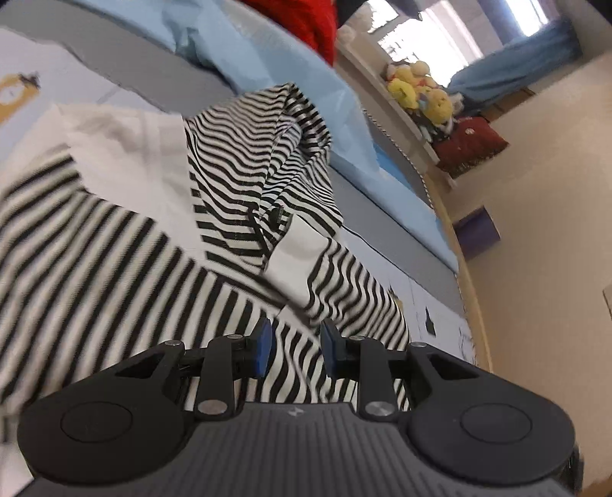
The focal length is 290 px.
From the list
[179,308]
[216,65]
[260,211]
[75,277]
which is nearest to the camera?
[75,277]

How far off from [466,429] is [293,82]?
505mm

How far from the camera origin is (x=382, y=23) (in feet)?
4.345

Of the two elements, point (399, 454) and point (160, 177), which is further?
point (160, 177)

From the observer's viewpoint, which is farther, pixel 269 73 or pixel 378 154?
pixel 378 154

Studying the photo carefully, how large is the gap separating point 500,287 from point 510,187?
53.2 cm

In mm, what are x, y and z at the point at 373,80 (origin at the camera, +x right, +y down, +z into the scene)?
(298, -691, 928)

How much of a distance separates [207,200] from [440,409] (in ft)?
0.864

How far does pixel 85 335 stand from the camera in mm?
140

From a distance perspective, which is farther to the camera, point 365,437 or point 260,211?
point 260,211

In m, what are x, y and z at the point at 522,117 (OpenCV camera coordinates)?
(1.208, -0.742, 1.020)

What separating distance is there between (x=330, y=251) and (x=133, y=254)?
231mm

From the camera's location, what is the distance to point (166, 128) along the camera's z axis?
24.0 cm

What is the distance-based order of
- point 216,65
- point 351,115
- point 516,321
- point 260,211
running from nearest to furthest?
1. point 260,211
2. point 216,65
3. point 351,115
4. point 516,321

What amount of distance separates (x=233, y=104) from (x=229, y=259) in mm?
267

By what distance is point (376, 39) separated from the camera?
1.428m

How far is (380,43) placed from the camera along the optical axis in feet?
4.735

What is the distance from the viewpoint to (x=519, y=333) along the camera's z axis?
905 millimetres

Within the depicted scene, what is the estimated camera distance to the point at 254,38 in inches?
15.62

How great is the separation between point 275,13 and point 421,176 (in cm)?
107.5

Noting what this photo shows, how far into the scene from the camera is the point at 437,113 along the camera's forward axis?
1060mm

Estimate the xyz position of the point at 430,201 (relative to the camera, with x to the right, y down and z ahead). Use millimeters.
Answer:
(596, -246, 1155)

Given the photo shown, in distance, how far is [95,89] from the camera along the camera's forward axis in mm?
221
